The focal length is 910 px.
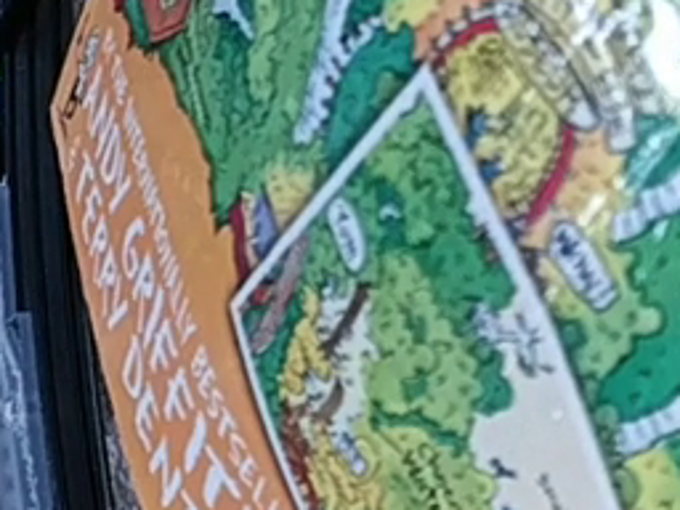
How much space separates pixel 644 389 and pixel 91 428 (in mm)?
191

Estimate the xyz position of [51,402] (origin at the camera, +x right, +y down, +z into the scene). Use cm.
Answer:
(-8.6, 4.3, 25.9)

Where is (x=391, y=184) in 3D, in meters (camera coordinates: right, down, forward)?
(0.005, -0.006, 0.083)

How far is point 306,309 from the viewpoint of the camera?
94 mm

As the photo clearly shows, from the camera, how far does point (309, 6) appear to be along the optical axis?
9.4 cm

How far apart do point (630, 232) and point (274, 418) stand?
4.9 cm

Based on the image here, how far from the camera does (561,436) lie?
0.067 meters

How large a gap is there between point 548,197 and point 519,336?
0.037 feet

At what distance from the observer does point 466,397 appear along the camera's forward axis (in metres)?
0.075

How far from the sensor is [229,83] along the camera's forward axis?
107mm

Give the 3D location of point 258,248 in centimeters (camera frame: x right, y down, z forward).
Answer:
(-0.9, -0.1, 10.1)

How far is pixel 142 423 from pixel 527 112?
0.080m

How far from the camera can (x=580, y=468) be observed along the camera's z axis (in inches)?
2.58

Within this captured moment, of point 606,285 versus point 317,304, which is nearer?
point 606,285

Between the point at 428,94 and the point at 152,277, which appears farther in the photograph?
the point at 152,277

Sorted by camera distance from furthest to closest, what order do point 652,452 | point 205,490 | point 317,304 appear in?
point 205,490, point 317,304, point 652,452

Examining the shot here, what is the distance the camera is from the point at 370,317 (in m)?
0.085

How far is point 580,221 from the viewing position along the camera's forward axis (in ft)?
0.218

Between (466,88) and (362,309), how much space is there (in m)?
0.024

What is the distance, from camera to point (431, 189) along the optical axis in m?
0.079

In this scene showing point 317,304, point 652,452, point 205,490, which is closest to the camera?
point 652,452

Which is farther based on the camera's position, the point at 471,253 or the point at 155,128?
the point at 155,128

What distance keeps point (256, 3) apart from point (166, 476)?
0.064m
